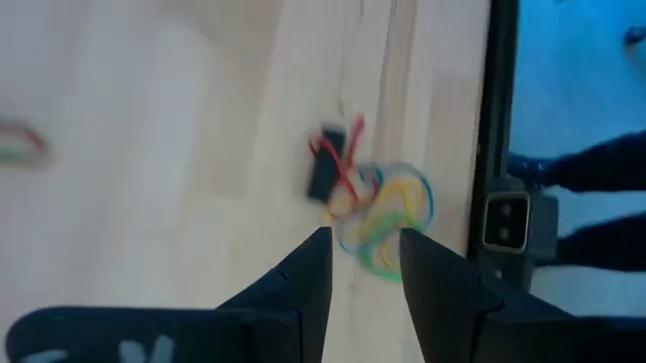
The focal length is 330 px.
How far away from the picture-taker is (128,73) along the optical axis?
24.5 centimetres

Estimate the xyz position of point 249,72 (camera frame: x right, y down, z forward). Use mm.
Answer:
(-61, -90, 259)

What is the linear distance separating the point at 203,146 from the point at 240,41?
0.090 metres

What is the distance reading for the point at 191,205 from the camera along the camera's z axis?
24.3cm

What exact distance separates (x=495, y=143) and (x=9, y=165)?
0.374 meters

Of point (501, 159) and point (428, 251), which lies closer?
point (428, 251)

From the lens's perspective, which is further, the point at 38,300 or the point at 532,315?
the point at 38,300

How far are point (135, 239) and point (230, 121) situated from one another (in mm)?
111

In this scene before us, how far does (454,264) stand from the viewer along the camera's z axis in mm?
76

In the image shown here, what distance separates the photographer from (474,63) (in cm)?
29.1

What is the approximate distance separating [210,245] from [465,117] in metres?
0.237

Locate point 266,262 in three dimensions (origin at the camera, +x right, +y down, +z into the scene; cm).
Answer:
(-4.5, 5.9, 24.7)

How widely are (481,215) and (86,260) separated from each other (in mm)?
303

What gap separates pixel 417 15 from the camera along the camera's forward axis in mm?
287

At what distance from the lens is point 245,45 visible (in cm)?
26.1

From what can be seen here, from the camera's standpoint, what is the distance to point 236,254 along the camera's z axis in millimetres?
245

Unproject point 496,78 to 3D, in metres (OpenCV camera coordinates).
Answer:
(0.152, -0.095, 0.289)

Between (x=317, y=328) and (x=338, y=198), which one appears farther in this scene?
(x=338, y=198)

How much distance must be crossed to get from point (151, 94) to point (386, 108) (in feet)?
0.606

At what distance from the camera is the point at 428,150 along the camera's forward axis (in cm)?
27.6

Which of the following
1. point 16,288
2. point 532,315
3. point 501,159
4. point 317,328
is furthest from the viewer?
point 501,159

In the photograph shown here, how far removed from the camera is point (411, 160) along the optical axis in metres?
0.273

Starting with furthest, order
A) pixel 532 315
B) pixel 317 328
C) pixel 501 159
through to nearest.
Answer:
pixel 501 159 → pixel 317 328 → pixel 532 315
